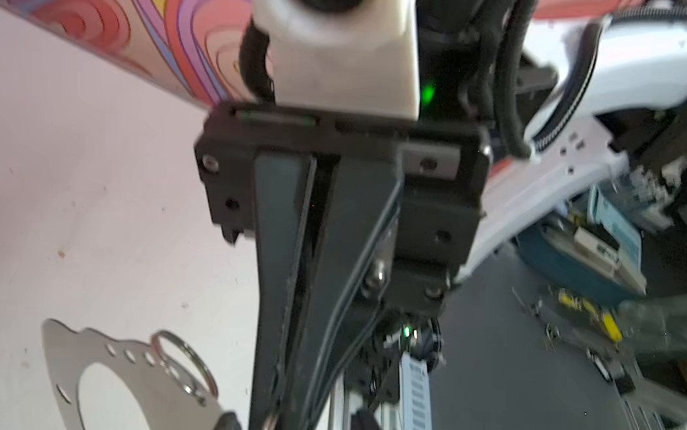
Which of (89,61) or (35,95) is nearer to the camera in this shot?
(35,95)

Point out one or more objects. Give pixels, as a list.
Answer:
- band [191,351]

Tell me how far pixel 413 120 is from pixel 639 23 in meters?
0.274

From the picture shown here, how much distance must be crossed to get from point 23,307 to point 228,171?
14.46 inches

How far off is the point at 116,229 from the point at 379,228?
1.467ft

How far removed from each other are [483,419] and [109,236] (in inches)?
20.00

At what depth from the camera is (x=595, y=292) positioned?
882 mm

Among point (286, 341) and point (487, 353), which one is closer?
point (286, 341)

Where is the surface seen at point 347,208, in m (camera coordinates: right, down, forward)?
(0.001, -0.002, 0.132)

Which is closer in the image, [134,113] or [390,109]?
[390,109]

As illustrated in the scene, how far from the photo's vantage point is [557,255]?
0.838 metres

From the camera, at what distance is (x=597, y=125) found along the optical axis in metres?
0.421

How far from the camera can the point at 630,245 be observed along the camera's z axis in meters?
0.889

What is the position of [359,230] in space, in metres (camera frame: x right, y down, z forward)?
(0.004, 0.004, 0.130)

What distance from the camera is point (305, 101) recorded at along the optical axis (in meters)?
0.154

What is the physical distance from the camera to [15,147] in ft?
1.569

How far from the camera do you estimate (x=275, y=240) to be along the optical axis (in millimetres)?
128

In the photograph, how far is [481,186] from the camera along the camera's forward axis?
159mm
